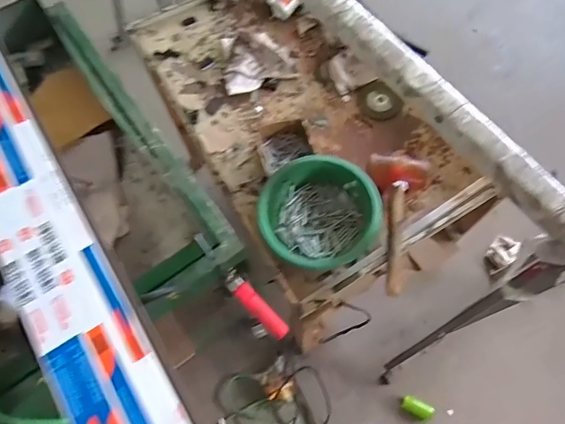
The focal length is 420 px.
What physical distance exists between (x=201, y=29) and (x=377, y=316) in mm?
988

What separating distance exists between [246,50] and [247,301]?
2.016 ft

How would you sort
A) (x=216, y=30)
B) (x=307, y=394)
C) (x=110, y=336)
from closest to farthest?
(x=110, y=336), (x=216, y=30), (x=307, y=394)

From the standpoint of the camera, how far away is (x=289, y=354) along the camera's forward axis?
1.290 metres

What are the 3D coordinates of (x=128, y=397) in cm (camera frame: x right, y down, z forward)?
(-16.3, 19.8, 47.1)

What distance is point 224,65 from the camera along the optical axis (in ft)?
3.367

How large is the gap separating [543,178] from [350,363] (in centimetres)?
95.3

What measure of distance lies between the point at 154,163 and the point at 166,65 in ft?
1.177

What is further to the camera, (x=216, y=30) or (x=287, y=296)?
(x=216, y=30)

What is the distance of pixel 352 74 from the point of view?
100.3 centimetres

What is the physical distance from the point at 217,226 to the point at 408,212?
0.400 m

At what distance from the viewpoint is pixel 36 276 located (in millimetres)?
533

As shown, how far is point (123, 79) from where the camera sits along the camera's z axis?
1956mm

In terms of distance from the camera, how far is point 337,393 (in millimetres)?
1266

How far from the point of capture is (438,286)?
4.156ft

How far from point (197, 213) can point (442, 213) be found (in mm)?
487

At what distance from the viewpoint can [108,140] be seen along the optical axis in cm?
84.7

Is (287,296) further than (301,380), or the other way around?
(301,380)

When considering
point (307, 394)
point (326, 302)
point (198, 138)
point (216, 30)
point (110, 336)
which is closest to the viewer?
point (110, 336)

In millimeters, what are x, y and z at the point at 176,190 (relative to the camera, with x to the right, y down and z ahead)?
(-189, -39, 788)

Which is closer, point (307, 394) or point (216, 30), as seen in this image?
point (216, 30)

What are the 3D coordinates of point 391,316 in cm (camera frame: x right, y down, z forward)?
(35.3, 33.6, 134.0)

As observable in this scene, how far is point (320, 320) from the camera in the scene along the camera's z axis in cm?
116.7
